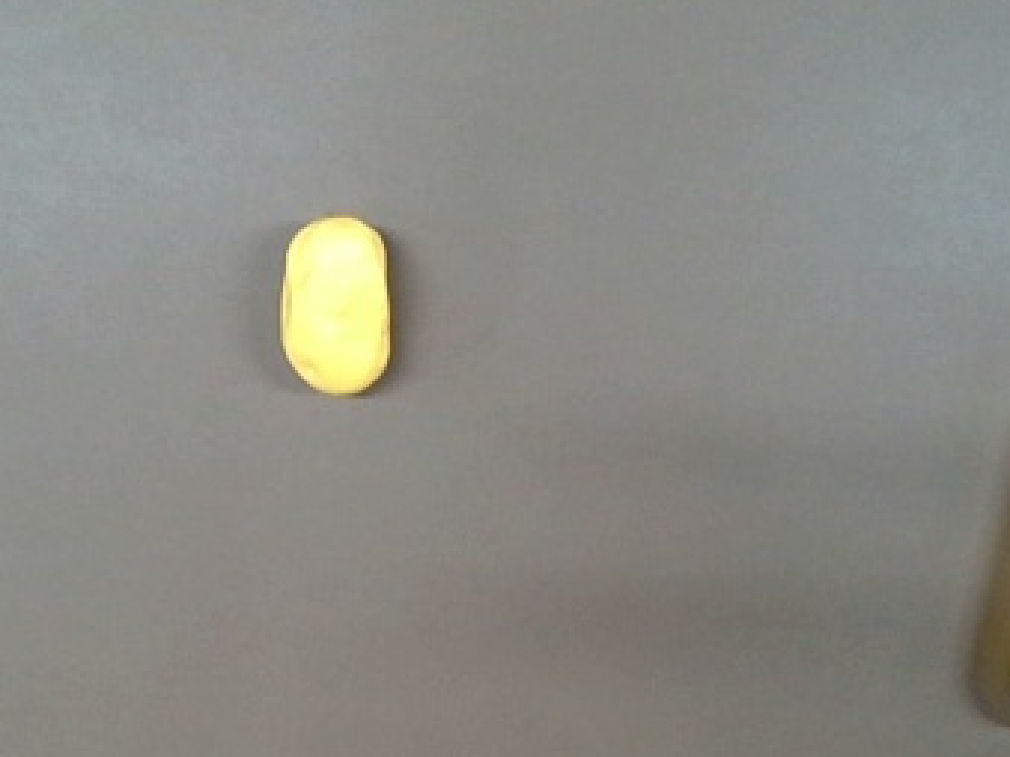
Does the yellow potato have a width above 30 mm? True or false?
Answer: true
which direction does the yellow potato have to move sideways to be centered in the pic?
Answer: right
